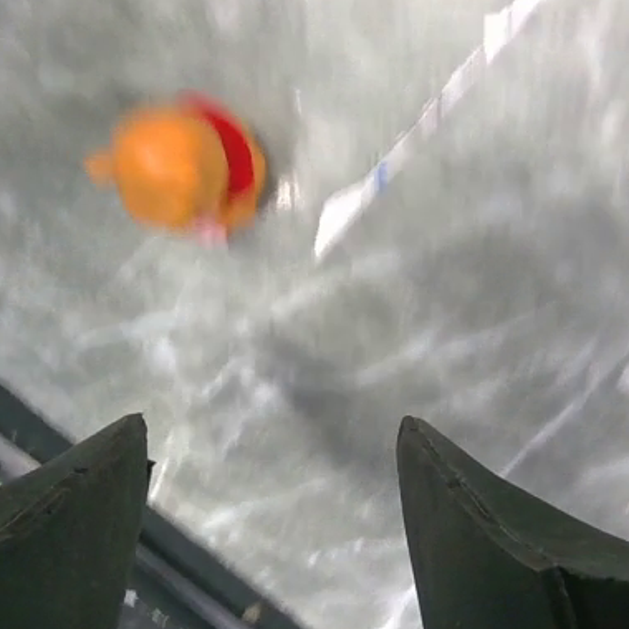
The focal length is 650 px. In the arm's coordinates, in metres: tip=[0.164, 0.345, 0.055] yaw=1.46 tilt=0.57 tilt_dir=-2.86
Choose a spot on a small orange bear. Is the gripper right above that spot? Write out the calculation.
Small orange bear: at (184, 161)
Going straight down, the gripper lands at: (312, 368)
Error right in the image ≈ -0.016 m
Error up in the image ≈ 0.060 m
Image right, in the arm's axes = (cos(yaw), sin(yaw)) = (cos(1.46), sin(1.46)) = (0.111, 0.994)
Image up, in the arm's axes = (-sin(yaw), cos(yaw)) = (-0.994, 0.111)
Move = error right · image right + error up · image up = -0.016 · (0.111, 0.994) + 0.060 · (-0.994, 0.111) = (-0.061, -0.009) m
Goal = tip + move = (0.164, 0.345) + (-0.061, -0.009) = (0.103, 0.336) m
Distance to move = √((-0.061)² + (-0.009)²) = 0.062 m
Lined up (within 0.02 m)? 0.062 ≥ 0.02, so no
